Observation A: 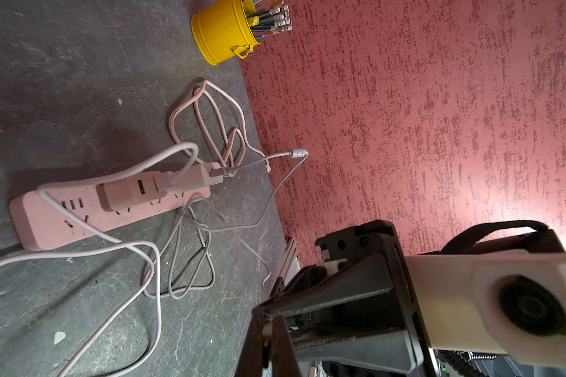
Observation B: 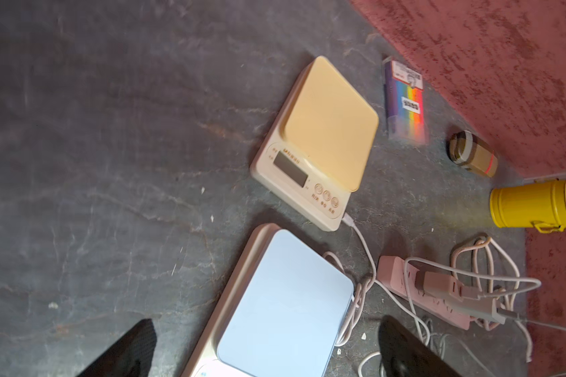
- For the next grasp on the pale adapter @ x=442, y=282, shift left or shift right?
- Right
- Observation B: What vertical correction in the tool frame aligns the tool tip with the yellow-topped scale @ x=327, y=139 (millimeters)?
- 24 millimetres up
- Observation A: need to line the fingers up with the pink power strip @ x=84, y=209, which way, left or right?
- Left
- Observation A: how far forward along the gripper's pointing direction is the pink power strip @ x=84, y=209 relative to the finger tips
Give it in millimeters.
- 114 millimetres
